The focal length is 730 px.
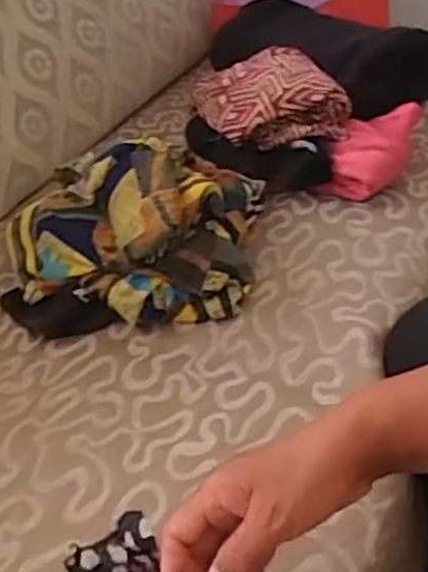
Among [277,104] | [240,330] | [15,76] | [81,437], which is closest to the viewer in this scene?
[81,437]

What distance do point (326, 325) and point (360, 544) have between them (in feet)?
0.734

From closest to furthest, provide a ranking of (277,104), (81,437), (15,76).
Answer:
(81,437) → (277,104) → (15,76)

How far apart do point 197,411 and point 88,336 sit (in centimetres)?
17.3

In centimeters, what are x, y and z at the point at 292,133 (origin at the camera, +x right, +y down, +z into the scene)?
(9.7, -18.7, 87.4)

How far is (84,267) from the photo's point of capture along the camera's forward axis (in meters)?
0.788

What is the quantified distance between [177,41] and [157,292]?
2.006 ft

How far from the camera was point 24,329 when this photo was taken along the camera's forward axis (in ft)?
2.631

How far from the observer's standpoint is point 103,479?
612 millimetres

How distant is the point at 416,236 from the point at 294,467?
0.441 meters

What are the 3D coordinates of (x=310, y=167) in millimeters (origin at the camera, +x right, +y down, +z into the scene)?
(116, -143, 861)

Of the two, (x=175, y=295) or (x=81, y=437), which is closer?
(x=81, y=437)

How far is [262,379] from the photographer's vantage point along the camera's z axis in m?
0.701

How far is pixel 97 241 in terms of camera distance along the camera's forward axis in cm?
78.7

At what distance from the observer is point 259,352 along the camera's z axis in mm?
724

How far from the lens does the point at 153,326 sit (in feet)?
2.523

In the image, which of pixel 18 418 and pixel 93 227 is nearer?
pixel 18 418

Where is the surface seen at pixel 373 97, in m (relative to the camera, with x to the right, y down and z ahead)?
(0.225, -0.265, 0.993)

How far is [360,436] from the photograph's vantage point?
1.419 feet

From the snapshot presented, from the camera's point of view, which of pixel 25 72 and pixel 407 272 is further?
pixel 25 72

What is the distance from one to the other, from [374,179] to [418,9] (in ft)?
2.211

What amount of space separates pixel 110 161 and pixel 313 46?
361 millimetres

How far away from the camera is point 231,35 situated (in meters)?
0.995
